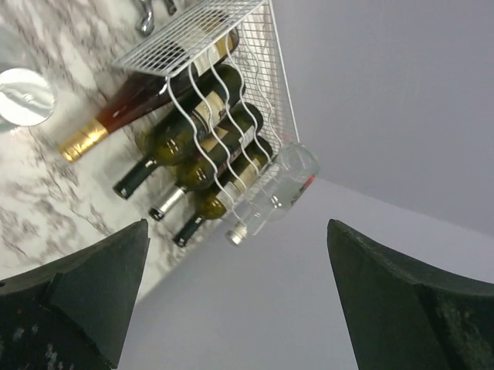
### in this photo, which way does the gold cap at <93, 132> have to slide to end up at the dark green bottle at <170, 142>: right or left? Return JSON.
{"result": "right"}

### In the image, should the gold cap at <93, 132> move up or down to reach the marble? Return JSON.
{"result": "down"}

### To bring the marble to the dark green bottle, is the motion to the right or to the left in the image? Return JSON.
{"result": "right"}

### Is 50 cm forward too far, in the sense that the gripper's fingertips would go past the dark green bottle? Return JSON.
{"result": true}

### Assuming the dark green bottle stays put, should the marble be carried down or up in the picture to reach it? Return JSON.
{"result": "up"}

